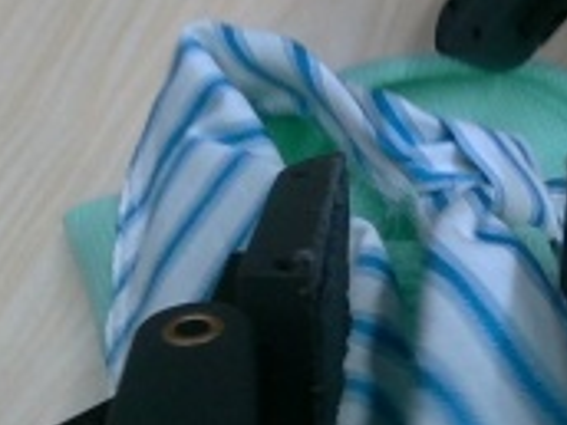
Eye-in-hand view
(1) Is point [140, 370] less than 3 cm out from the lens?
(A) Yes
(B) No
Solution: (B) No
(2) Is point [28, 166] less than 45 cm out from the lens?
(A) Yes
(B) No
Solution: (A) Yes
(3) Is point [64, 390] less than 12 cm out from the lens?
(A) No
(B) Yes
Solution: (A) No
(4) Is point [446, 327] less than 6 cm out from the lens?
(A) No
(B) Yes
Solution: (A) No
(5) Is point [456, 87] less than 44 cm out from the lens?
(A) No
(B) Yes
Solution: (B) Yes
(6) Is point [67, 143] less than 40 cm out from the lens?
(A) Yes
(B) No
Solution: (A) Yes
